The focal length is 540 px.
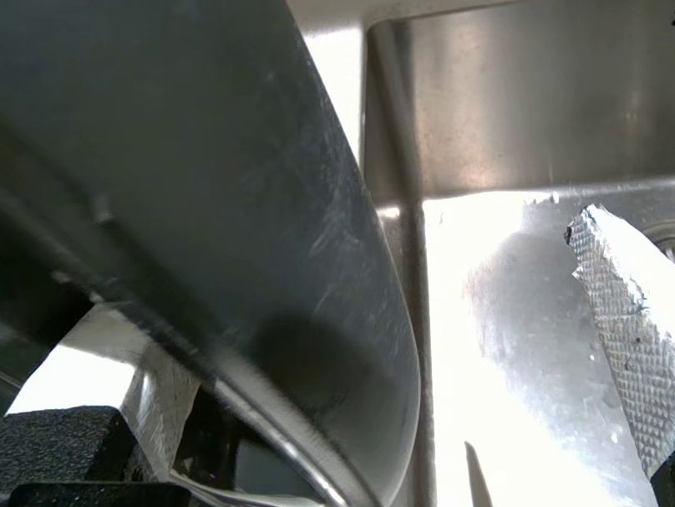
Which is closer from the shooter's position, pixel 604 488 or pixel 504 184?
pixel 604 488

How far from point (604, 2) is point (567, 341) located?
0.866 ft

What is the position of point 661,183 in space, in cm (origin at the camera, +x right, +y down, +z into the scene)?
(31.0, -6.7, 50.8)

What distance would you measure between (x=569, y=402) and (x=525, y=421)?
0.04 metres

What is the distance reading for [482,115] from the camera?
45.1 cm

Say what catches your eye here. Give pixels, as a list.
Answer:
- tall glossy black electric kettle [164, 182]

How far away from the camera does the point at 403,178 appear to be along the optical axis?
1.677 ft

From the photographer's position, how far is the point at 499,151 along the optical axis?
0.48 metres

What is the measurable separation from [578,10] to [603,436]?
317 millimetres

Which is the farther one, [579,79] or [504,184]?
[504,184]

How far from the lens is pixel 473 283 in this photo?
1.629 ft

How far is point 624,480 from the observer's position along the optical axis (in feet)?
1.29

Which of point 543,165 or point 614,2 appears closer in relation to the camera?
point 614,2

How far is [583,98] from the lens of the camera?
432mm

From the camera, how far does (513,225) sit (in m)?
0.51

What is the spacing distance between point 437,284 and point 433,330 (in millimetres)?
46

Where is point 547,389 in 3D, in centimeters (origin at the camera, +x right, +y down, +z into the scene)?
(17.3, 11.2, 43.9)

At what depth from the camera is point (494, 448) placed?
1.395 ft
